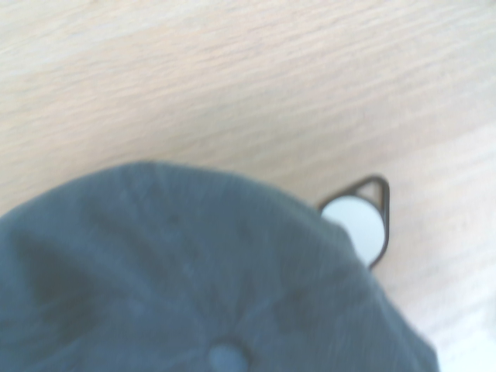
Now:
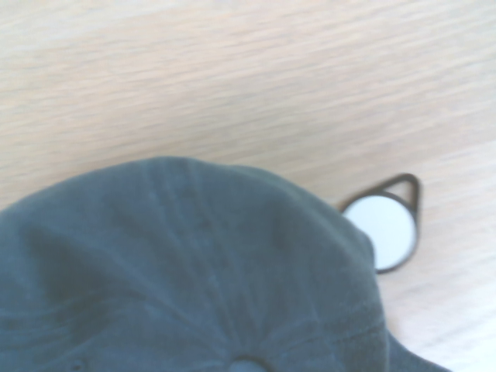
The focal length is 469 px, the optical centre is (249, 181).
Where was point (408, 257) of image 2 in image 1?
[381, 255]
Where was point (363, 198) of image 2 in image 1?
[335, 201]
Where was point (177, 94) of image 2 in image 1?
[156, 109]
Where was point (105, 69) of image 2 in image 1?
[89, 89]
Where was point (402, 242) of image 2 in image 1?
[372, 240]
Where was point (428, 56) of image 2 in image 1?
[392, 61]
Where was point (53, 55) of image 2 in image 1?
[42, 78]
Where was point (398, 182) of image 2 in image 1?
[367, 184]
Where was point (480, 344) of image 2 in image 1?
[453, 336]
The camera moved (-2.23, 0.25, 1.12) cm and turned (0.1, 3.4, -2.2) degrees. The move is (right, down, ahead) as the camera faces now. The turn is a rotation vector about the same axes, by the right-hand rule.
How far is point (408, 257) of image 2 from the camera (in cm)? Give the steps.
Match in image 1: (381, 255)
Lens distortion: small
With the camera's turn undone = (381, 255) rotated by (-0.1, -3.4, 2.2) degrees = (349, 259)
Disparity in x = 349 - 408 = -59 px
Pixels from centre = 349 - 249 = 100 px
Depth = (focal length * move right - pixels from centre * move ahead) / disparity = (469 * (-2.23) - 100 * 1.12) / (-59) = (-1045.87 - 112) / (-59) = -1157.87 / (-59) = 19.6 cm
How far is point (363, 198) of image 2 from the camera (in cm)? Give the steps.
Match in image 1: (335, 201)
Lens distortion: small
With the camera's turn undone = (335, 201) rotated by (-0.1, -3.4, 2.2) degrees = (306, 204)
Disparity in x = 306 - 363 = -57 px
Pixels from centre = 306 - 249 = 57 px
Depth = (focal length * move right - pixels from centre * move ahead) / disparity = (469 * (-2.23) - 57 * 1.12) / (-57) = (-1045.87 - 63.84) / (-57) = -1109.71 / (-57) = 19.5 cm
